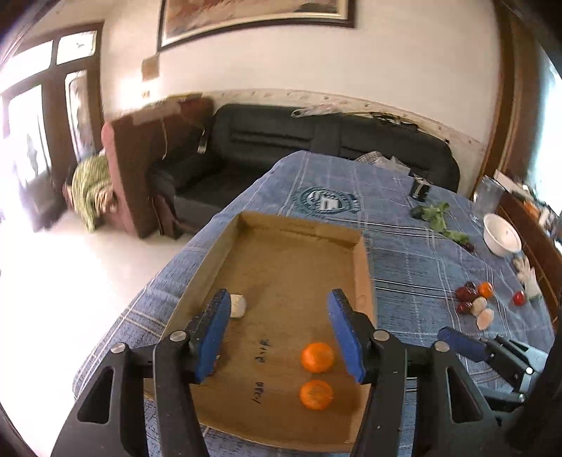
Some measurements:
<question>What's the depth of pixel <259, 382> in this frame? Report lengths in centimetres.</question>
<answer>Pixel <259, 382> sits about 17.8 centimetres away.</answer>
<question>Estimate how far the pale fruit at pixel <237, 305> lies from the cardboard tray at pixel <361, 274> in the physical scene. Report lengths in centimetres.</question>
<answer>I'd say 16.9 centimetres.</answer>
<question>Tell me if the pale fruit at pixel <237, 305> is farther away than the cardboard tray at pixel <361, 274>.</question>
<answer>no</answer>
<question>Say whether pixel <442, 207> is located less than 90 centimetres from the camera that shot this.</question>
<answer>yes</answer>
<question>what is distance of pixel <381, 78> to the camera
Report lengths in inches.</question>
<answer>Maybe 42.7 inches.</answer>
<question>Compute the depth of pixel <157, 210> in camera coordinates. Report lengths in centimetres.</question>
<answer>134.6 centimetres.</answer>
